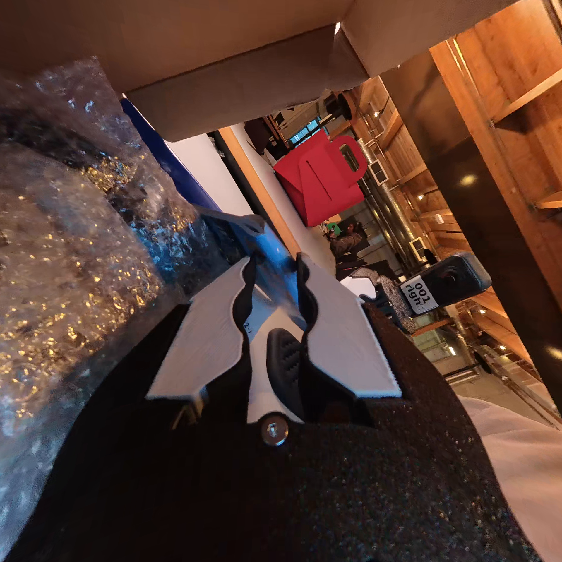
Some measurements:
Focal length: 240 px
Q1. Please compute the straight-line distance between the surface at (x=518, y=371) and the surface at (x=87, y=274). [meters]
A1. approx. 6.77 metres

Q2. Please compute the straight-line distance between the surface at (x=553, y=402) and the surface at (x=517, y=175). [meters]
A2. approx. 3.67 metres

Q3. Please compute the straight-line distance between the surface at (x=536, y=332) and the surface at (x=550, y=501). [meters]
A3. approx. 4.98 metres

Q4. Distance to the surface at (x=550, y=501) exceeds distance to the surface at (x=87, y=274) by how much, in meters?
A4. approx. 0.11 metres

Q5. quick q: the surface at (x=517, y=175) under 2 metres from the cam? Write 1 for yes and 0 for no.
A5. 0

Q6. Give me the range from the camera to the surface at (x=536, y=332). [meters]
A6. approx. 3.57 metres

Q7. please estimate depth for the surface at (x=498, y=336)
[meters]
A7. approx. 4.96 metres

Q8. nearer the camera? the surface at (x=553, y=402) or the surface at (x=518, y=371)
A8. the surface at (x=553, y=402)

